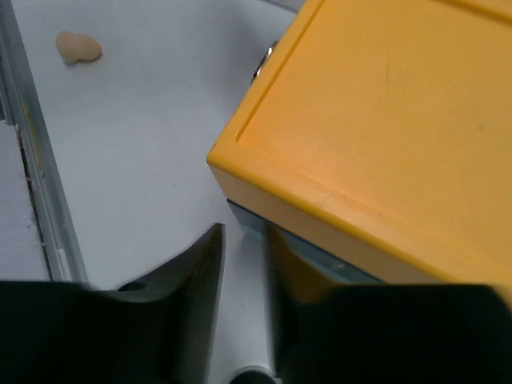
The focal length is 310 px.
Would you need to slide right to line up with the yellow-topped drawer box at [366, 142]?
yes
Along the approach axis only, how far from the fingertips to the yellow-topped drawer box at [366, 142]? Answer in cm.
3.6 cm
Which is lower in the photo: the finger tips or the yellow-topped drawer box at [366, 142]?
the finger tips
